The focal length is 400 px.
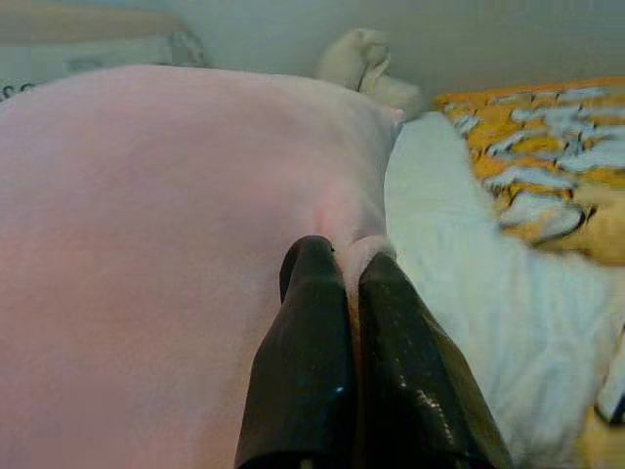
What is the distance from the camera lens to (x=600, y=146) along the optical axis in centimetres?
78.7

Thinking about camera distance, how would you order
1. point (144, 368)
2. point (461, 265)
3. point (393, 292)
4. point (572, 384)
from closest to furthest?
point (393, 292), point (144, 368), point (572, 384), point (461, 265)

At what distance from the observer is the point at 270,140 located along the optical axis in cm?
15.2

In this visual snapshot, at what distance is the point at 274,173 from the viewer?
0.138 m

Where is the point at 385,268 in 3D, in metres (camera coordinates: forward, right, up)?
(0.077, 0.014, -0.007)

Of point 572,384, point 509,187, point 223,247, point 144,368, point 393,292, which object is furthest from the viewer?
point 509,187

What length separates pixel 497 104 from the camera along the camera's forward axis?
1302 mm

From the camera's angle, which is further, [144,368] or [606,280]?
[606,280]

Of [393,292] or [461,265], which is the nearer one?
[393,292]

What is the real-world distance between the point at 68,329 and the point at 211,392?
38 mm

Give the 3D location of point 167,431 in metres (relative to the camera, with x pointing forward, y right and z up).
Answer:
(0.083, -0.030, -0.042)

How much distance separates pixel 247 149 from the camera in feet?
0.473

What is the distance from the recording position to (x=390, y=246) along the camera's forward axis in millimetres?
95

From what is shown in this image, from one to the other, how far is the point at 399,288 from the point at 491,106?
1.408 m

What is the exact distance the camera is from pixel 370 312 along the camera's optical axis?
0.066 metres

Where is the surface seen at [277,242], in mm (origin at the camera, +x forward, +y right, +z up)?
(114, -10, -4)

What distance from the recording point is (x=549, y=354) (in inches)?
15.17

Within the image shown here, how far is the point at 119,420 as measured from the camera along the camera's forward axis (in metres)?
0.084

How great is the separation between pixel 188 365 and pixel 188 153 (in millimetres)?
73

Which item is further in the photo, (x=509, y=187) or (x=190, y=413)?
(x=509, y=187)

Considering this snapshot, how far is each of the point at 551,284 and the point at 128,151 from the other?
47.0 cm
